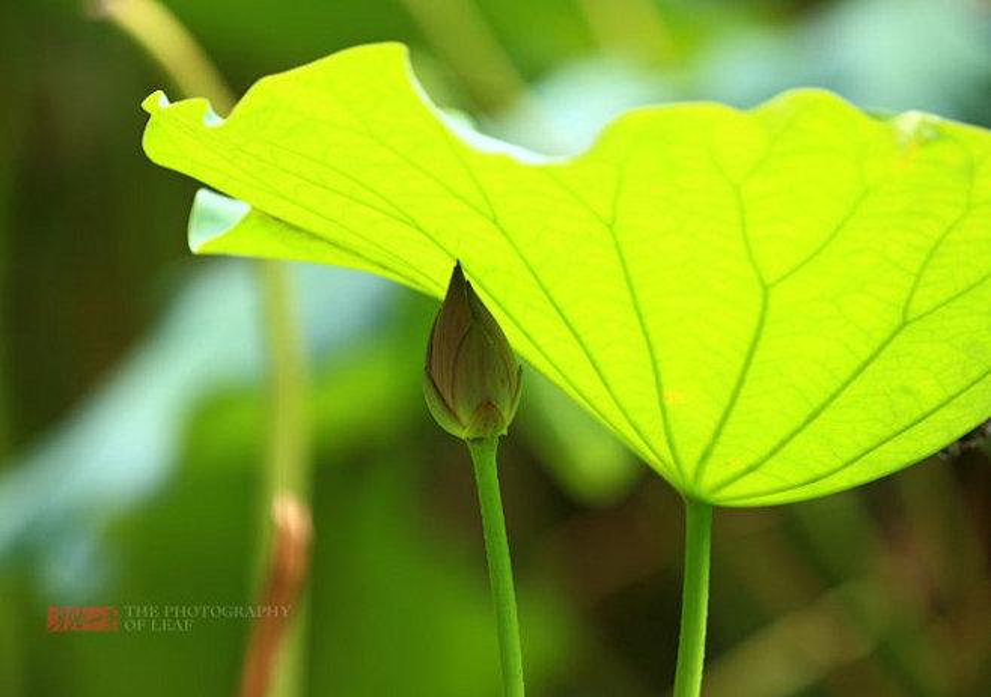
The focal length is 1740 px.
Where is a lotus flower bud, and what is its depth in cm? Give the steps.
Location: (470, 368)
Edges: (455, 265), (479, 437)
Span in pixels = sqrt((479 - 455)^2 + (437 - 265)^2) = 174 px
Real span: about 7.8 cm
Depth = focal length * real span / span in pixels = 1740 * 7.8 / 174 = 78.0 cm
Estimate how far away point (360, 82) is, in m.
0.740
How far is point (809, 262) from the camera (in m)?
0.754
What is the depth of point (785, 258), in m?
0.753
